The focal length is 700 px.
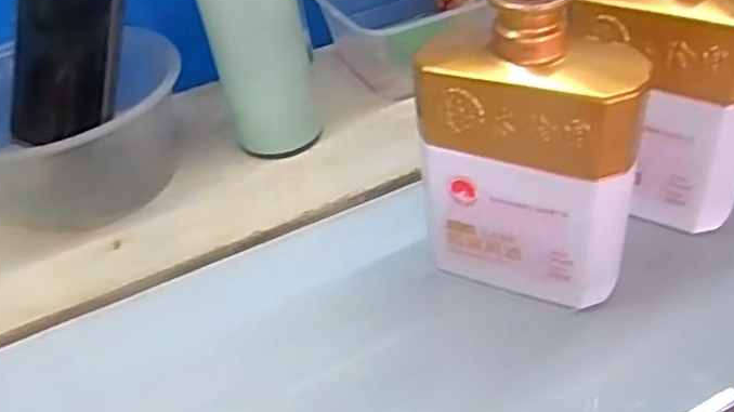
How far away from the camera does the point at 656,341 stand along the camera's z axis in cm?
46.4

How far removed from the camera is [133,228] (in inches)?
18.62

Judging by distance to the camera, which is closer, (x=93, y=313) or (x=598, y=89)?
(x=598, y=89)

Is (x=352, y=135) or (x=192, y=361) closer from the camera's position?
(x=192, y=361)

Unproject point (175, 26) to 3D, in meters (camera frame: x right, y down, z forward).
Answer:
(-0.146, -0.136, 0.568)

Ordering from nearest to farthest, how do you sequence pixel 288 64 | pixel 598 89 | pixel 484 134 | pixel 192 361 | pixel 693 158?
1. pixel 598 89
2. pixel 484 134
3. pixel 693 158
4. pixel 192 361
5. pixel 288 64

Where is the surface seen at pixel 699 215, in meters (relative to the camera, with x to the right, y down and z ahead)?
(0.200, 0.006, 0.407)

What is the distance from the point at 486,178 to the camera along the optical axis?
36.1 centimetres

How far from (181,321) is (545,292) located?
22.6 cm

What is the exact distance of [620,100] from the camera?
30.5 centimetres

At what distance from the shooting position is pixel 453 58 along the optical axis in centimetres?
34.3

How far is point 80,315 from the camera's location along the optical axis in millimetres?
428

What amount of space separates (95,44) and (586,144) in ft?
1.00

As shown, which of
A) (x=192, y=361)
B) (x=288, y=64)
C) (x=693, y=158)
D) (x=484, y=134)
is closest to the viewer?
(x=484, y=134)

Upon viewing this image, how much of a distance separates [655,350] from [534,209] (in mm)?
185

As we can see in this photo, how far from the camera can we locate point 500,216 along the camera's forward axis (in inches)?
14.60

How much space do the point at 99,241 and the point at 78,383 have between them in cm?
9.5

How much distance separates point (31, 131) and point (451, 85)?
29.0 centimetres

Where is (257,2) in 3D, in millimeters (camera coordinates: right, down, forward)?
(-68, -127, 465)

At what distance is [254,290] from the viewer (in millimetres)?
453

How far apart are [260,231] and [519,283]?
173mm

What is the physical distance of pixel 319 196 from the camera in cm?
48.5
